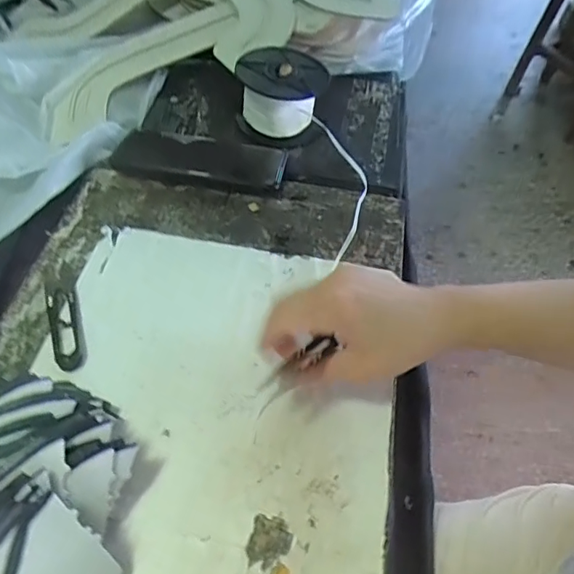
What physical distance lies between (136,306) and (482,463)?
0.97m

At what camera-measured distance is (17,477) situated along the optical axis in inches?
10.66

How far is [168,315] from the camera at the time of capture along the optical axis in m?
0.41

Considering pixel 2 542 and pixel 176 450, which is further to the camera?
pixel 176 450

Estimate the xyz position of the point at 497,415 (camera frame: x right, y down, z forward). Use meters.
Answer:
(0.472, 0.289, 1.162)

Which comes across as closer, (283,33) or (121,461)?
(121,461)

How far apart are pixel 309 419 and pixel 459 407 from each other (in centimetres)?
89.2

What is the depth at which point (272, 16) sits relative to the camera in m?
0.61

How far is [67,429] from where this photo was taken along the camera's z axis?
0.989 ft

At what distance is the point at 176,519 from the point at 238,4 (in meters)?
0.57

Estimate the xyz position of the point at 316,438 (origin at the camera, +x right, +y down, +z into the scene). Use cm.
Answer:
(2.0, 10.4, 35.5)

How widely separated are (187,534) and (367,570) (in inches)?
4.32

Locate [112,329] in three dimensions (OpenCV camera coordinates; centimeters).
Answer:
(-13.3, 3.2, 39.4)

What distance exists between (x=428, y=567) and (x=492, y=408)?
2.572 feet

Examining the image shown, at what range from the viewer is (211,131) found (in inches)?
21.99

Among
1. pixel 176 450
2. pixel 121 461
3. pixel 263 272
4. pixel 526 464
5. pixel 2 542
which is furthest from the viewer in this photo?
pixel 526 464

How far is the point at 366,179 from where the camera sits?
53.0 centimetres

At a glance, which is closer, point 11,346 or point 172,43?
point 11,346

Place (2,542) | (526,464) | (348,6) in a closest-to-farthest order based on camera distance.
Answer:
(2,542)
(348,6)
(526,464)

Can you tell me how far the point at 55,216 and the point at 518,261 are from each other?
4.761 ft

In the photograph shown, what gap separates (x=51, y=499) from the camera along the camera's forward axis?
0.882ft

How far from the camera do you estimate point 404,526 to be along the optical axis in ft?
1.52

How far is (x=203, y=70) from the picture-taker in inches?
23.72
